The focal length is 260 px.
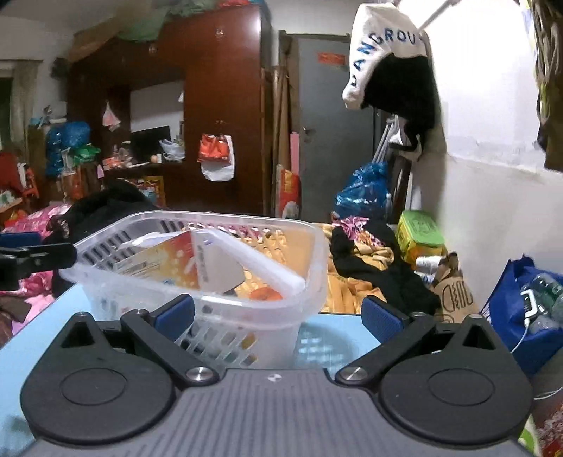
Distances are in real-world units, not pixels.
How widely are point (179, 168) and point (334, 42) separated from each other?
6.764 feet

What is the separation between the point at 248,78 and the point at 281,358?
2419 mm

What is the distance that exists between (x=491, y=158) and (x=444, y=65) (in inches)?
21.88

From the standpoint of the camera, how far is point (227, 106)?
7.220 feet

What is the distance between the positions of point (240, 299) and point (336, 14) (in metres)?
3.25

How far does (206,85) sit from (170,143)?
76.1 cm

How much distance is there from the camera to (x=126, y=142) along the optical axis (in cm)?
274.9

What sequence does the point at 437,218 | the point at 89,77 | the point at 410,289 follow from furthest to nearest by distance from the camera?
the point at 89,77, the point at 437,218, the point at 410,289

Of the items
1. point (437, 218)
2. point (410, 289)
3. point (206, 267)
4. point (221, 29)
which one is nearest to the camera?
point (206, 267)

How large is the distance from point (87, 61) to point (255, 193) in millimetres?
2842

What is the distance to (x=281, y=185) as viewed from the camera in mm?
2571

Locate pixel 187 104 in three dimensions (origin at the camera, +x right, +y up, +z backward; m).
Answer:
(-0.902, 1.280, -2.233)

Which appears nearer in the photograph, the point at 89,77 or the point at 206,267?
the point at 206,267

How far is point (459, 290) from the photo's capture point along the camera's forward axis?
2.590 ft

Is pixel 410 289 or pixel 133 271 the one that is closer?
pixel 133 271

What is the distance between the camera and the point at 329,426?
1.65 inches

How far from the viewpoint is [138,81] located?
2.32 m

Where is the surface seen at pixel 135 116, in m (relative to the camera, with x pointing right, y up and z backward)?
(-1.865, 1.551, -2.782)

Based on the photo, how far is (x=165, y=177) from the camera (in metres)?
2.54

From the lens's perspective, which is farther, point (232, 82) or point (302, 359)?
point (232, 82)

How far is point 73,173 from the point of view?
2224mm

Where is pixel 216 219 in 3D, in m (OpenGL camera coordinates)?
(-0.088, 0.023, -0.364)

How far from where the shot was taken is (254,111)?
7.182 ft
